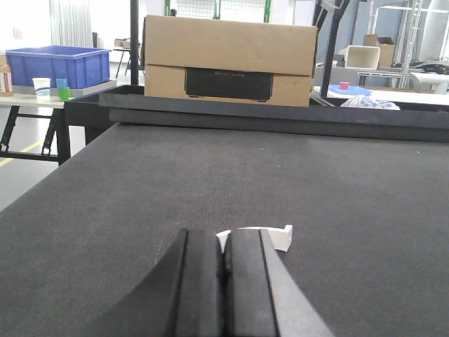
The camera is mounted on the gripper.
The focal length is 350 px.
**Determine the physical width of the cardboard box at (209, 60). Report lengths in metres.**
0.212 m.

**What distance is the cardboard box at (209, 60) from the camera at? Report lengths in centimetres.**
94.4 cm.

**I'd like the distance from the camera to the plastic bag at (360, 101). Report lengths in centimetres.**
175.7 cm.

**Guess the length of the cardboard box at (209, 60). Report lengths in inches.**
18.1 in.

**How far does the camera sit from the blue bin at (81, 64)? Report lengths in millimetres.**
1571 mm.

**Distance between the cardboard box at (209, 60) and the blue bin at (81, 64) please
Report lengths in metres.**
0.872 m.

